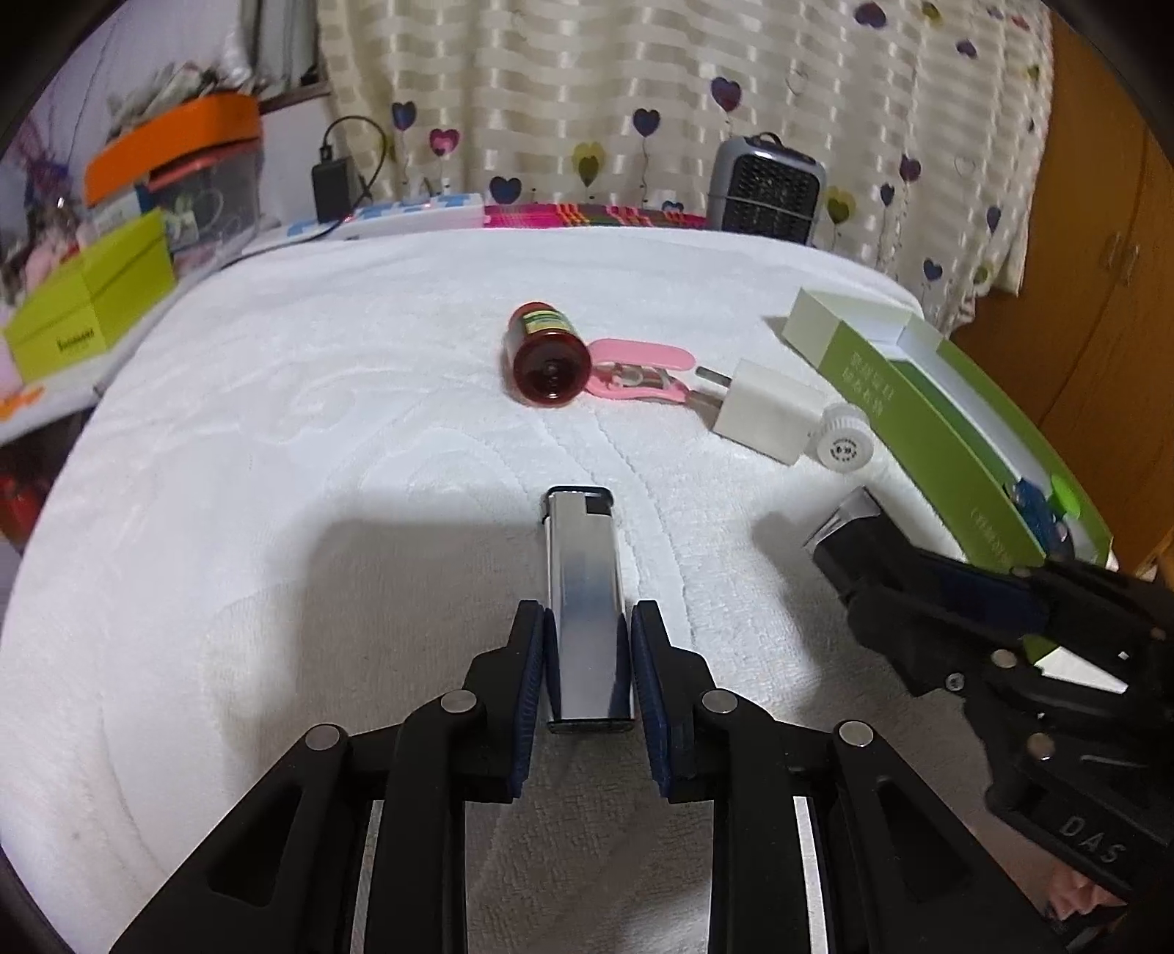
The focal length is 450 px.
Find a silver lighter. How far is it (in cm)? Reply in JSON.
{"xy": [588, 664], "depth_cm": 10.7}
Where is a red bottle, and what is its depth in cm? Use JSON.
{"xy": [548, 359], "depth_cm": 16.3}
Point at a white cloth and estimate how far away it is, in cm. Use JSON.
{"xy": [287, 528], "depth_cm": 13.2}
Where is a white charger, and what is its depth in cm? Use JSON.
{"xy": [768, 412], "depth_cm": 16.6}
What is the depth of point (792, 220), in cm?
35.8
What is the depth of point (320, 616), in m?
0.115
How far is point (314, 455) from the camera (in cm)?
15.3
